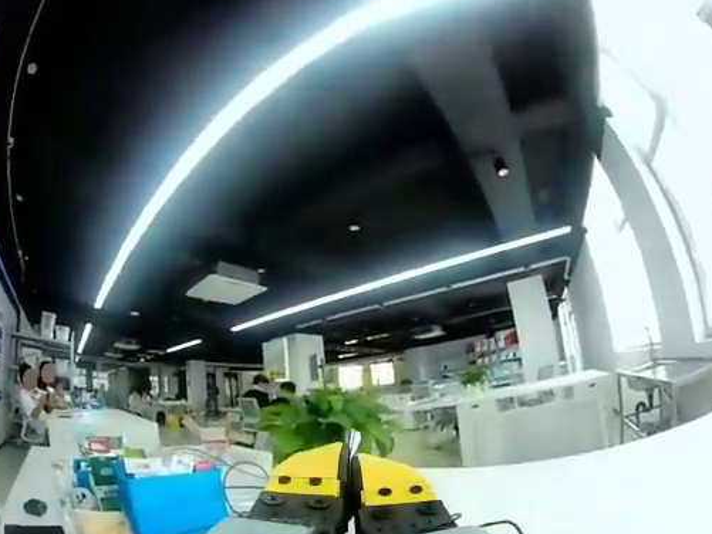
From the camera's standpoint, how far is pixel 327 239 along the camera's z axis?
345.6cm

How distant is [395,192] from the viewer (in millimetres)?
2822

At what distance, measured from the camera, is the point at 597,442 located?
552mm

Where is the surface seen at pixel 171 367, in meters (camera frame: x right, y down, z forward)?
(-3.740, 1.880, 4.990)

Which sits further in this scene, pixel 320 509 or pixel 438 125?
pixel 438 125

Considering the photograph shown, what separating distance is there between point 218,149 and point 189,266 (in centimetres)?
201.5

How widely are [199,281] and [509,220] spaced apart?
399.8cm

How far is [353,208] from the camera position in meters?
3.00

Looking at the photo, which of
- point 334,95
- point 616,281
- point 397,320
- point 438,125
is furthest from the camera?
point 397,320

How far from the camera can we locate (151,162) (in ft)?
6.64

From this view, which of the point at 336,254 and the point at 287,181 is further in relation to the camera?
the point at 336,254

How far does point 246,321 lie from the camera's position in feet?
16.25

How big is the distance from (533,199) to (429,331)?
113.54 inches

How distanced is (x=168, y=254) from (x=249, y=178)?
171.3 centimetres

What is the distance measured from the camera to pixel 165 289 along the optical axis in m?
3.95

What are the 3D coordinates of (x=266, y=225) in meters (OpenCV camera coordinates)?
(-0.946, -0.460, 3.100)

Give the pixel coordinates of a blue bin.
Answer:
[168,503]

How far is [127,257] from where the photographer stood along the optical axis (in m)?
2.76
